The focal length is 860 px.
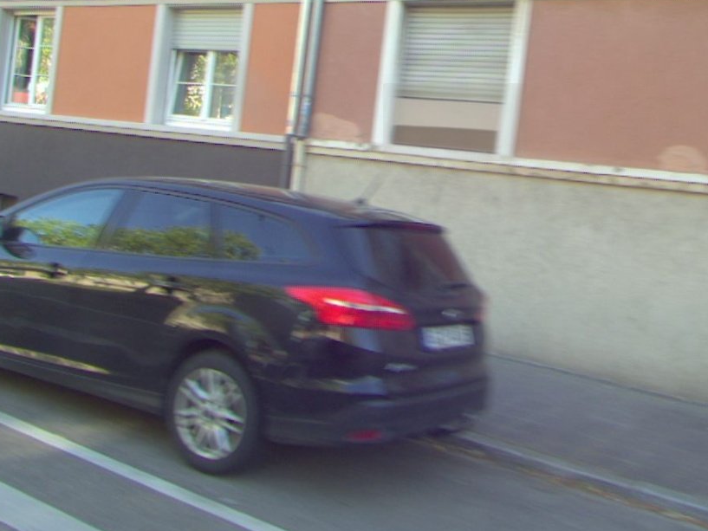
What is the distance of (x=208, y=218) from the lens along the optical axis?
4.94 m

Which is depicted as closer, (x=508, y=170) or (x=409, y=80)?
(x=508, y=170)

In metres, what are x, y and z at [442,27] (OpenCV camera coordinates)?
(0.95, -2.46, 9.01)

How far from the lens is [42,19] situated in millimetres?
13304

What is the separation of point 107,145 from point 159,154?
106 cm

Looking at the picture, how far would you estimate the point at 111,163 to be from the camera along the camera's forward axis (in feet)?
39.1

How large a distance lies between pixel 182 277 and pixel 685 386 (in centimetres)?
463

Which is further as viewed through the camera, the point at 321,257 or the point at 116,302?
the point at 116,302

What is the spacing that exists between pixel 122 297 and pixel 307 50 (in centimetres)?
548

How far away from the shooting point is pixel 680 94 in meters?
7.33

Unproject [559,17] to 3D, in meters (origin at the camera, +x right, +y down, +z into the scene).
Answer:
(2.00, -2.31, 8.02)

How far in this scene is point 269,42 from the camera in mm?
10259

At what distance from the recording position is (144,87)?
1160 cm

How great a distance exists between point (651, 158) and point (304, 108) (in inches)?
159

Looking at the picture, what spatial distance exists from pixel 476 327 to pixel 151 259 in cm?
191

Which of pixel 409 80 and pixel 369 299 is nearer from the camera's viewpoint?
pixel 369 299

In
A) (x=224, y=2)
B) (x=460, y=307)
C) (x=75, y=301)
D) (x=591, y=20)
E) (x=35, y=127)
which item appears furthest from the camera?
(x=35, y=127)

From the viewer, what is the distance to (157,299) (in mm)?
4866

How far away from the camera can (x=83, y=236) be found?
18.0ft

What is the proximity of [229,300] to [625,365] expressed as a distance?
4.32m

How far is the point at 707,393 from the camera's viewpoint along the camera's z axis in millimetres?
7158

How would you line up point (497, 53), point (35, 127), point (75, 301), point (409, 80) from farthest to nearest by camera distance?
1. point (35, 127)
2. point (409, 80)
3. point (497, 53)
4. point (75, 301)

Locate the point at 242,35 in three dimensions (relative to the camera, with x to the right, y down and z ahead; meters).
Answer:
(-1.35, -2.71, 10.49)
